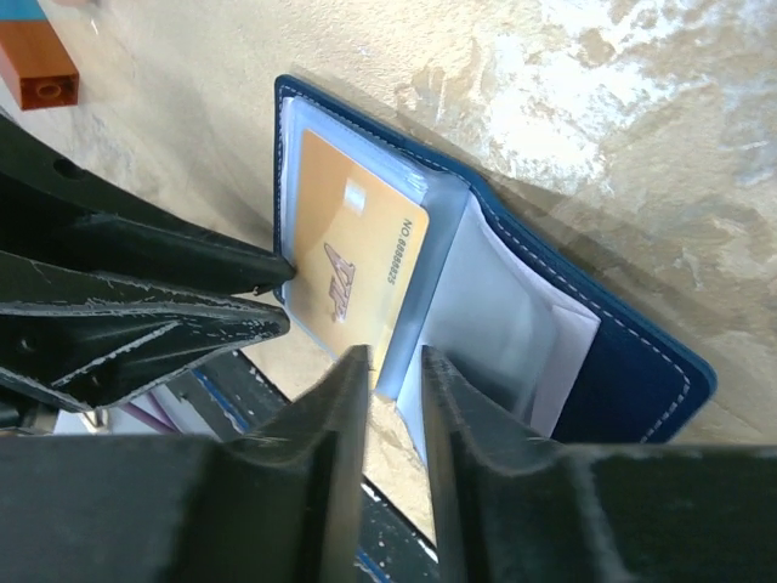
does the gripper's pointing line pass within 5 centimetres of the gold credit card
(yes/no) yes
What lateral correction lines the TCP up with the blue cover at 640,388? 5.8 centimetres to the right, approximately.
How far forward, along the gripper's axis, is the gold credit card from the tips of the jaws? Approximately 3.0 centimetres.
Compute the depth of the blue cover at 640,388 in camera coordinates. Estimated at 11.2 centimetres.
